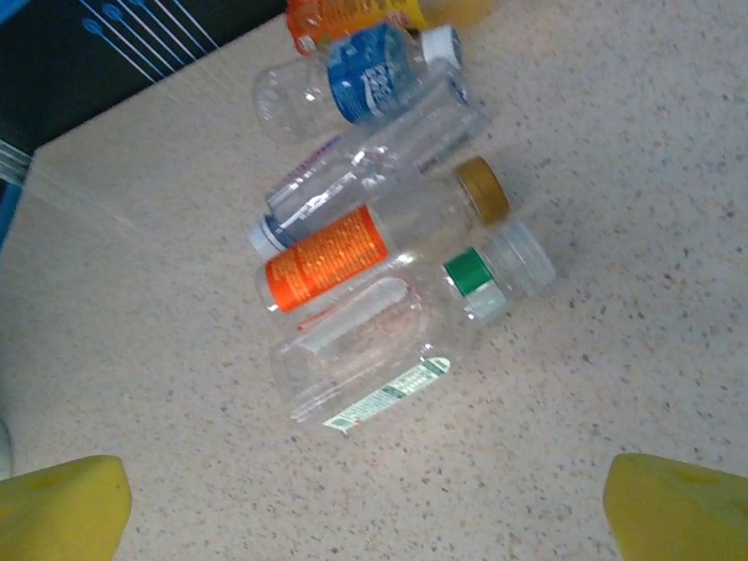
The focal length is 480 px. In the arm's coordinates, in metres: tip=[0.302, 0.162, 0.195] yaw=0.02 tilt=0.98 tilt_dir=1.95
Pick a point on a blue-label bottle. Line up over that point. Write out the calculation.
Blue-label bottle: at (362, 80)
Going straight down, the gripper lands at: (541, 504)
Gap right in the picture ≈ -0.065 m
Gap up in the picture ≈ 0.274 m
Picture right, in the arm's axes = (cos(yaw), sin(yaw)) = (cos(0.02), sin(0.02)) = (1.000, 0.020)
Picture up, in the arm's axes = (-sin(yaw), cos(yaw)) = (-0.020, 1.000)
Move = gap right × picture right + gap up × picture up = -0.065 × (1.000, 0.020) + 0.274 × (-0.020, 1.000) = (-0.070, 0.273) m
New position = tip + move = (0.302, 0.162) + (-0.070, 0.273) = (0.232, 0.435) m
Length of the move = √((-0.070)² + 0.273²) = 0.282 m
Lined up before moving (within 0.02 m)? 0.282 ≥ 0.02, so no
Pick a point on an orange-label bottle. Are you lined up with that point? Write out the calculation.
Orange-label bottle: at (333, 264)
Going straight down, the gripper lands at: (541, 504)
Gap right in the picture ≈ -0.085 m
Gap up in the picture ≈ 0.132 m
Picture right, in the arm's axes = (cos(yaw), sin(yaw)) = (cos(0.02), sin(0.02)) = (1.000, 0.020)
Picture up, in the arm's axes = (-sin(yaw), cos(yaw)) = (-0.020, 1.000)
Move = gap right × picture right + gap up × picture up = -0.085 × (1.000, 0.020) + 0.132 × (-0.020, 1.000) = (-0.088, 0.130) m
New position = tip + move = (0.302, 0.162) + (-0.088, 0.130) = (0.214, 0.292) m
Length of the move = √((-0.088)² + 0.130²) = 0.157 m
Lined up (within 0.02 m)? 0.157 ≥ 0.02, so no
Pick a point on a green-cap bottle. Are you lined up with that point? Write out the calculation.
Green-cap bottle: at (393, 339)
Going straight down, the gripper lands at: (541, 504)
Gap right in the picture ≈ -0.055 m
Gap up in the picture ≈ 0.084 m
Picture right, in the arm's axes = (cos(yaw), sin(yaw)) = (cos(0.02), sin(0.02)) = (1.000, 0.020)
Picture up, in the arm's axes = (-sin(yaw), cos(yaw)) = (-0.020, 1.000)
Move = gap right × picture right + gap up × picture up = -0.055 × (1.000, 0.020) + 0.084 × (-0.020, 1.000) = (-0.057, 0.083) m
New position = tip + move = (0.302, 0.162) + (-0.057, 0.083) = (0.245, 0.245) m
Length of the move = √((-0.057)² + 0.083²) = 0.101 m
Lined up (within 0.02 m)? 0.101 ≥ 0.02, so no
